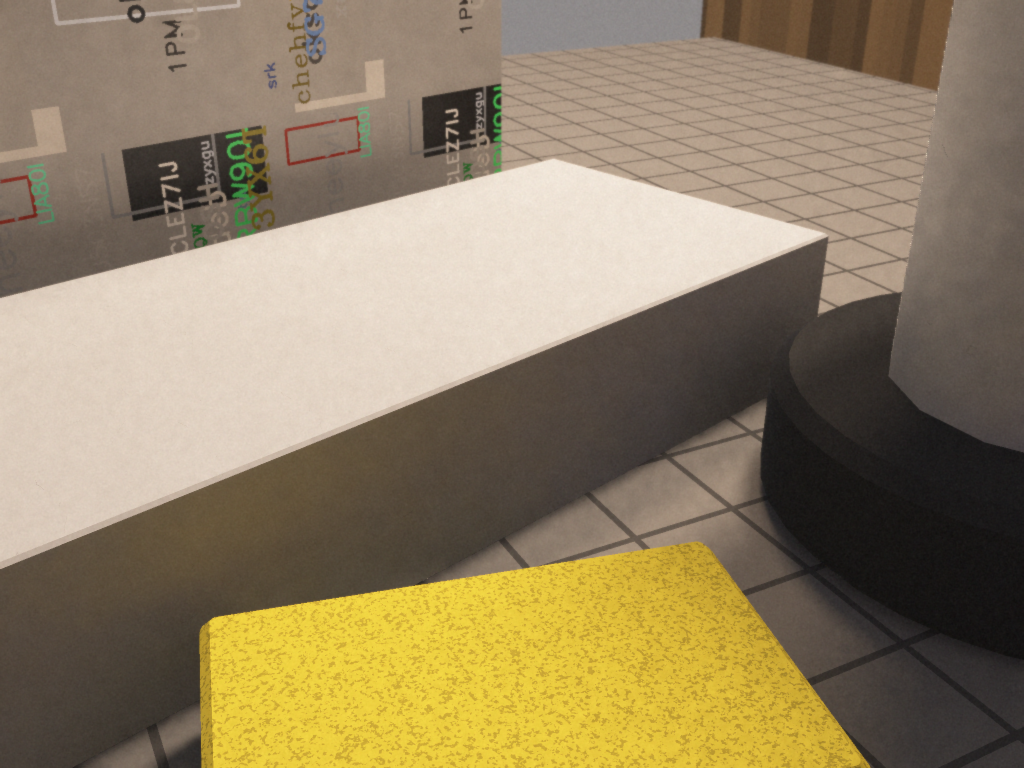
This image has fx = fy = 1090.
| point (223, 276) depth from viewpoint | 292 mm |
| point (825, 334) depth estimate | 291 mm |
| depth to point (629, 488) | 287 mm |
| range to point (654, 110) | 688 mm |
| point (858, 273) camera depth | 430 mm |
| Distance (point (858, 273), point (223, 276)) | 256 mm |
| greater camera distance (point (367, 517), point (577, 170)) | point (577, 170) |
